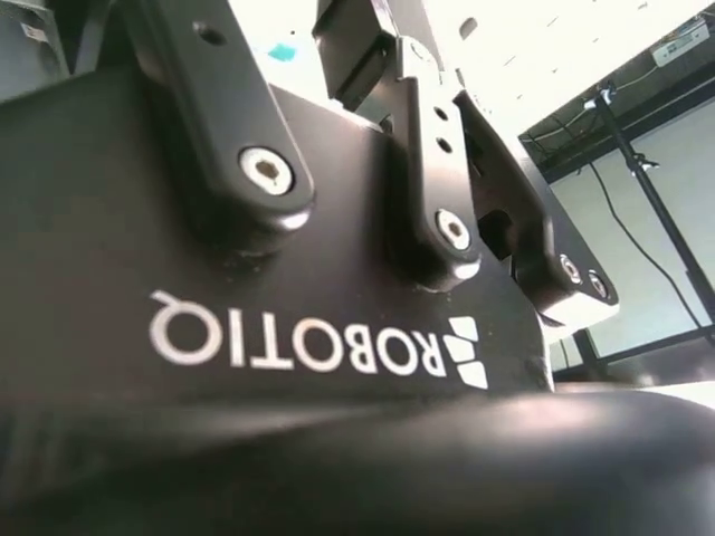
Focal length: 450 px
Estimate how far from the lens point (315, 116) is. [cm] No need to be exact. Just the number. 9
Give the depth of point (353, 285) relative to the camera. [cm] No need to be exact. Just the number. 8
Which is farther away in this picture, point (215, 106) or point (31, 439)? point (215, 106)
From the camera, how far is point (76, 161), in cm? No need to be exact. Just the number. 6
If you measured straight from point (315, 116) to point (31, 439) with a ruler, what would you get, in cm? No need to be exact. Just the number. 7
